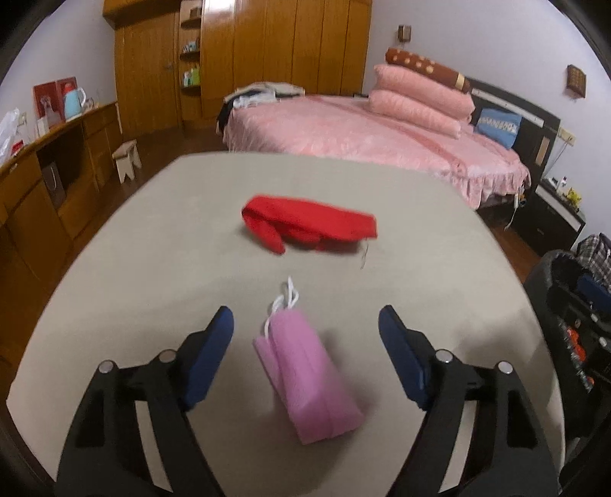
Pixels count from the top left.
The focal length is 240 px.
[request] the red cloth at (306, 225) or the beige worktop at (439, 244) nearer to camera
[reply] the red cloth
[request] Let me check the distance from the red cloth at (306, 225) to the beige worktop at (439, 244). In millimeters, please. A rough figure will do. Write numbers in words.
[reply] one hundred seventy millimetres
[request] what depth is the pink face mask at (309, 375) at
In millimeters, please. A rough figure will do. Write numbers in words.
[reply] one hundred twenty-two millimetres
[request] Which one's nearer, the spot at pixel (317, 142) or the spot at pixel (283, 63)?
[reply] the spot at pixel (317, 142)
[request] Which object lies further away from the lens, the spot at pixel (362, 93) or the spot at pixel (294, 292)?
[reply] the spot at pixel (362, 93)
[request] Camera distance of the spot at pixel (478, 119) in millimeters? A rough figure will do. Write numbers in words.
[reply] one thousand four hundred thirty-three millimetres
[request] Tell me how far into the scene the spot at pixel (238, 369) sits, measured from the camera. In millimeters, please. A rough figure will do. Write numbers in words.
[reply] one hundred forty millimetres
